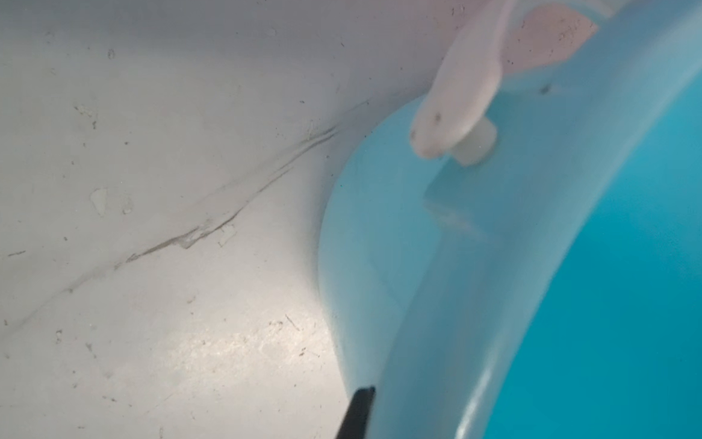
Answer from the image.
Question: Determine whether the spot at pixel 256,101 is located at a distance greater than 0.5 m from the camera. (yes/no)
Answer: No.

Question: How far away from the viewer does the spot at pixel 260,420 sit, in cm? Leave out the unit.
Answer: 25.5

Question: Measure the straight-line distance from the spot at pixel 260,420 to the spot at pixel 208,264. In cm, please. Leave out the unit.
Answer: 9.5

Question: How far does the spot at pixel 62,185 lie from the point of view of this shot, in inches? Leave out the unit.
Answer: 7.8

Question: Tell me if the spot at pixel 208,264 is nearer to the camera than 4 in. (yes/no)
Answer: No.

